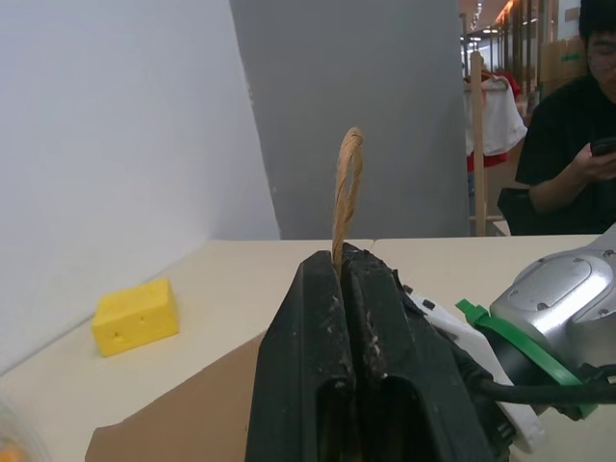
The distance between the lens and the spot at (564,374) is 17.1 cm.
The spot at (595,287) and the spot at (536,280) are 2.7 cm apart.
The spot at (27,381) sits 47.5 cm from the camera.
The range from the camera to the spot at (252,71) is 94.5 cm.
The Euclidean distance from the spot at (27,381) to the spot at (581,322) measures 58.6 cm.
The spot at (595,287) has a depth from the camera of 19.1 cm.
